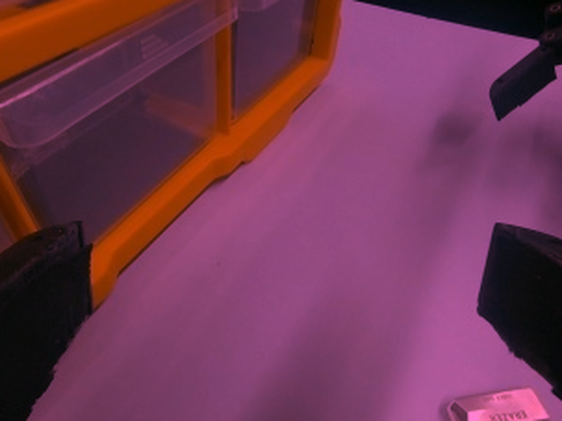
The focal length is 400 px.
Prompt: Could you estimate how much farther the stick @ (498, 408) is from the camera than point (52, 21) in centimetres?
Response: 6.0

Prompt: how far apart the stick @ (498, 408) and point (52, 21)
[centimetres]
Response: 20.8

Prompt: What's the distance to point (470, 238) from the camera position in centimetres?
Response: 23.1

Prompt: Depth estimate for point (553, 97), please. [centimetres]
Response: 34.7

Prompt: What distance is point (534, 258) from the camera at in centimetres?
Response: 8.1

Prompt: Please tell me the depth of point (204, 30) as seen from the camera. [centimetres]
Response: 16.0

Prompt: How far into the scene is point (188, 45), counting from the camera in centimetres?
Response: 15.3

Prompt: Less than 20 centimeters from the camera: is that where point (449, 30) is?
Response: No

